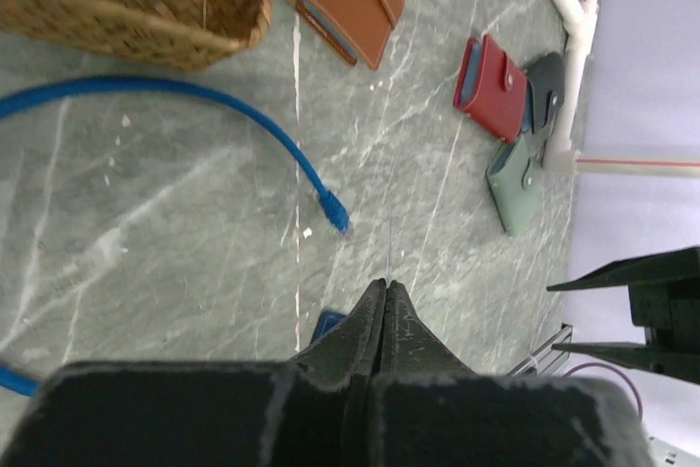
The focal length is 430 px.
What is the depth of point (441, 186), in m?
0.417
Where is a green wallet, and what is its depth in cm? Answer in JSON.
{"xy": [514, 180], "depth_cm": 49.9}
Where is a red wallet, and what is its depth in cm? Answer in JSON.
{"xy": [490, 91], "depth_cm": 41.7}
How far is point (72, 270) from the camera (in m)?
0.197
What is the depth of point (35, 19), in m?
0.150
